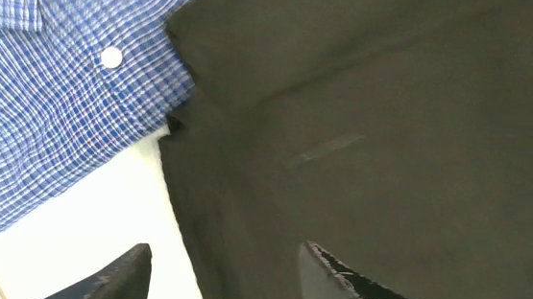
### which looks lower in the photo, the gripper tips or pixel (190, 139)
In the photo, the gripper tips appear lower than pixel (190, 139).

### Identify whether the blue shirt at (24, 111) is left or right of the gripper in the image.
Confirmed: left.

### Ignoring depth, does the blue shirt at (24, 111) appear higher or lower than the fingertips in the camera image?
The blue shirt at (24, 111) is higher in the camera image.

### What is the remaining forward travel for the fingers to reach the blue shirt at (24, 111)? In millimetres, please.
About 129 millimetres along the axis.

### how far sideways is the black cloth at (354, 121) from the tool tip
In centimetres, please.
That's 8.1 centimetres to the right.

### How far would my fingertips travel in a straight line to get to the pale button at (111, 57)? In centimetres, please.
Around 15.9 centimetres, I'd say.

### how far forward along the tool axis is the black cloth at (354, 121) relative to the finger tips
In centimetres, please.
It's 10.6 centimetres.

